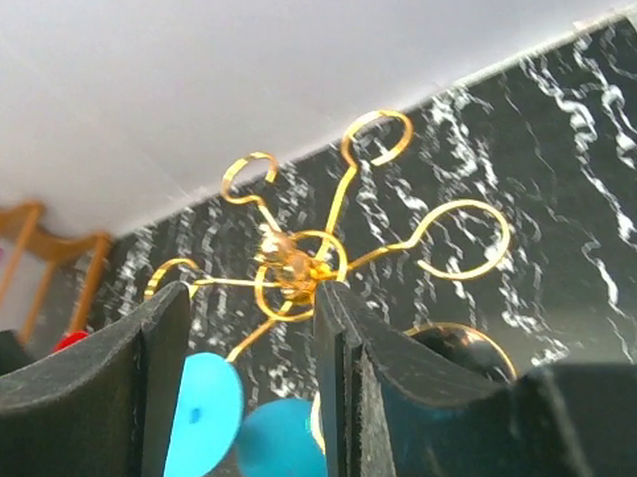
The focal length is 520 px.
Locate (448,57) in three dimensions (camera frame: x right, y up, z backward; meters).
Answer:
(0.186, 0.260, -0.756)

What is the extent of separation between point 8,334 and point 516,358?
46.1 centimetres

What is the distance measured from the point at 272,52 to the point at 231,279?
0.34 metres

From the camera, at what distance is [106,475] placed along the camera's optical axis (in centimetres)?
7.8

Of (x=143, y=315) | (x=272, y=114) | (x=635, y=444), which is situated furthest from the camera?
(x=272, y=114)

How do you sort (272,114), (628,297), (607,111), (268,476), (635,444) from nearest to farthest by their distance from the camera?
(635,444) < (268,476) < (628,297) < (607,111) < (272,114)

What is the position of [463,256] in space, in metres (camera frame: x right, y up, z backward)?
(0.169, -0.021, -0.624)

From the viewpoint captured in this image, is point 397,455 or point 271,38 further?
point 271,38

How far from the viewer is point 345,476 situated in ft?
0.37

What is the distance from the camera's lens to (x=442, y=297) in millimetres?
610

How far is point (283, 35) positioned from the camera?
71.4 centimetres

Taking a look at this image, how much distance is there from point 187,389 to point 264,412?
3.32 inches

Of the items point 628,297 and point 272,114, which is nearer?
point 628,297

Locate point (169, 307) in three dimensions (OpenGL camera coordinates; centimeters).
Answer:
(-3.7, -1.7, -12.7)

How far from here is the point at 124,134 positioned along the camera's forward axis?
2.733ft

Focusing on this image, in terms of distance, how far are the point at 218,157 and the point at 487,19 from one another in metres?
0.46

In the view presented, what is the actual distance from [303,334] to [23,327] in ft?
2.06

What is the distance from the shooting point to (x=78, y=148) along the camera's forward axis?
2.799 ft

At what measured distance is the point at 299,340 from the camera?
67.5 centimetres

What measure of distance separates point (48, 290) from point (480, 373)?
882mm

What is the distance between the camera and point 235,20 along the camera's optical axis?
2.280ft

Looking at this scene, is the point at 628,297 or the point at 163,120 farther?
the point at 163,120

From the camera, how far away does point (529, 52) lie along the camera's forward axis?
735mm
